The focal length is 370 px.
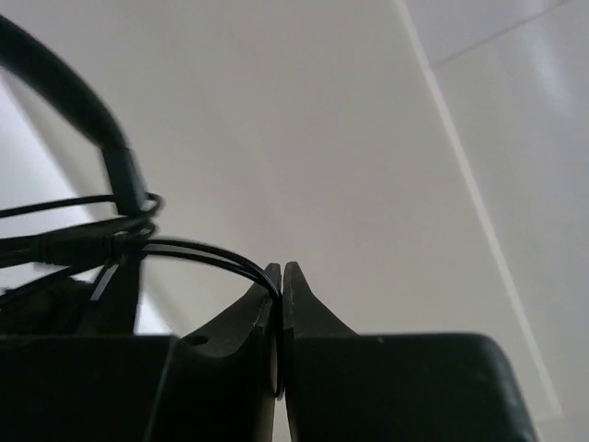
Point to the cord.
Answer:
(222, 253)

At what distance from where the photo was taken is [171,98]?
502mm

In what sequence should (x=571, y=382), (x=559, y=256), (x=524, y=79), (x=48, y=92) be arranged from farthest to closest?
(x=571, y=382) > (x=559, y=256) > (x=524, y=79) > (x=48, y=92)

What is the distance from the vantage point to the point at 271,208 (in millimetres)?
530

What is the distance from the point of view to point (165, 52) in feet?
1.572

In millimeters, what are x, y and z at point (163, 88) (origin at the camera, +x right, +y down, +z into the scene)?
(-184, -187, 501)

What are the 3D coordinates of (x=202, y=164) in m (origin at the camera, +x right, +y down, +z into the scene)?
(-0.138, -0.087, 0.532)

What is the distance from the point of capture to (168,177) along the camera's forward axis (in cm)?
55.6

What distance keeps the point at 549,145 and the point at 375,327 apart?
339 millimetres

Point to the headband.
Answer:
(63, 93)

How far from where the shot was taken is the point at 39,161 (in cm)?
53.7

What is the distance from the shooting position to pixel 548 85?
15.62 inches

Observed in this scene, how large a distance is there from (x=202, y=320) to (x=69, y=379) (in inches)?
26.45

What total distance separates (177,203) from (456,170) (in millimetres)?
406

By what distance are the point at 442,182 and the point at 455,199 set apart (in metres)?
0.028

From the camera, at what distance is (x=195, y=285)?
0.636 metres

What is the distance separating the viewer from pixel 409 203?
18.72 inches

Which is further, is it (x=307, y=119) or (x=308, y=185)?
(x=308, y=185)

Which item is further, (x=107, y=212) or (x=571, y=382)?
(x=107, y=212)
